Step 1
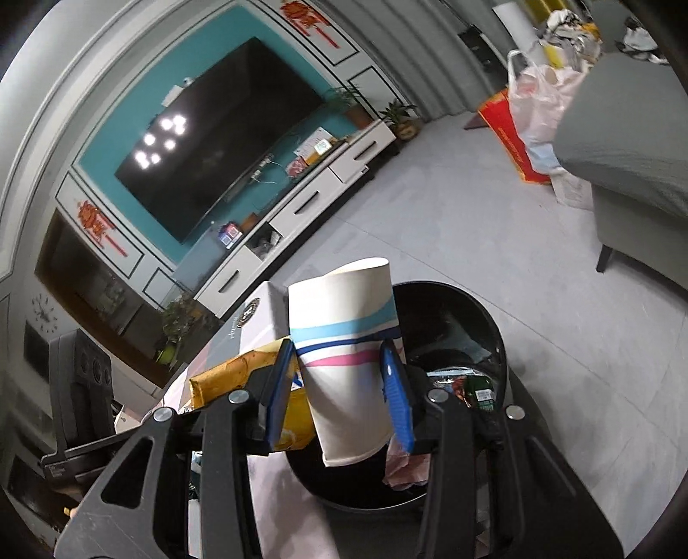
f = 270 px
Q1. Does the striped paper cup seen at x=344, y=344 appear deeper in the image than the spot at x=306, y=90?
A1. no

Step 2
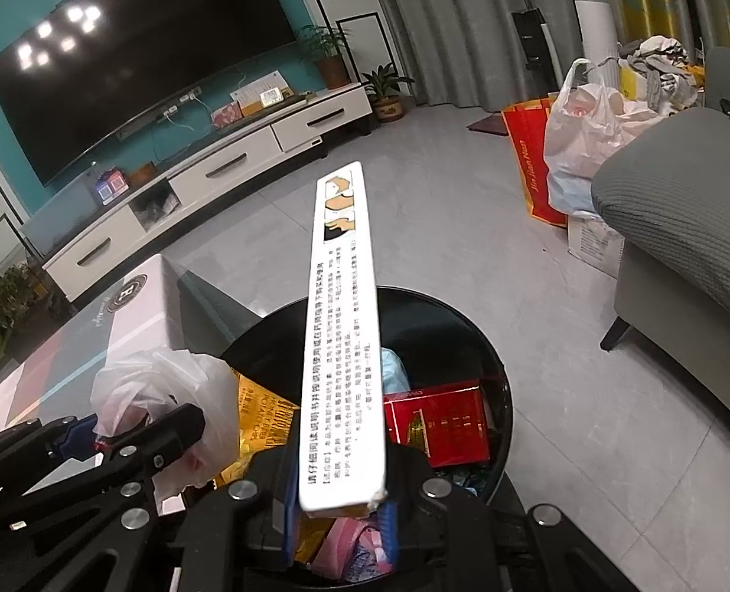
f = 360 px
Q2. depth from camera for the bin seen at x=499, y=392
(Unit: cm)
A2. 19.6 centimetres

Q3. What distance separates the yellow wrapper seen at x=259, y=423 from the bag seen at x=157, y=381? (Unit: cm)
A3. 13.2 centimetres

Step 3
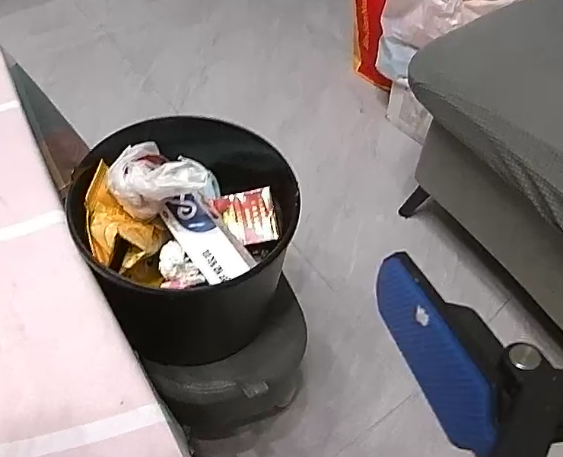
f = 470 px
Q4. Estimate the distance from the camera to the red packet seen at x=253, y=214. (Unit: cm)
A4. 48.1 centimetres

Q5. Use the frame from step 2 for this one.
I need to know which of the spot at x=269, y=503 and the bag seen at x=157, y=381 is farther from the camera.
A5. the bag seen at x=157, y=381

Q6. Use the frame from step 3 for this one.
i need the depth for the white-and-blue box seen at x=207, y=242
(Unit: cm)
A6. 45.1 centimetres

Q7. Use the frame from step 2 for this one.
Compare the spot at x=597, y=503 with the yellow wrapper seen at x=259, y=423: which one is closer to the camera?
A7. the yellow wrapper seen at x=259, y=423

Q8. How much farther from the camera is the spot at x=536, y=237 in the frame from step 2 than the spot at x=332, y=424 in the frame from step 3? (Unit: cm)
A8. 22.7 centimetres

